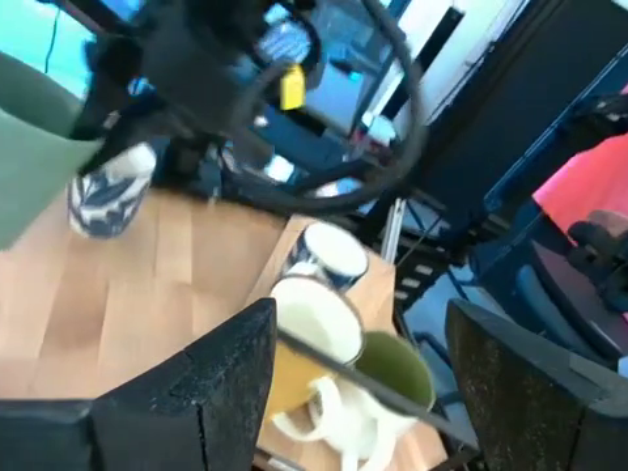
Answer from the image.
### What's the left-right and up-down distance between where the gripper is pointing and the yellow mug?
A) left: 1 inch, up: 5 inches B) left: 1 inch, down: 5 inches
B

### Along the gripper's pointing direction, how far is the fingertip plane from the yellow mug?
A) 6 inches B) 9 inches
B

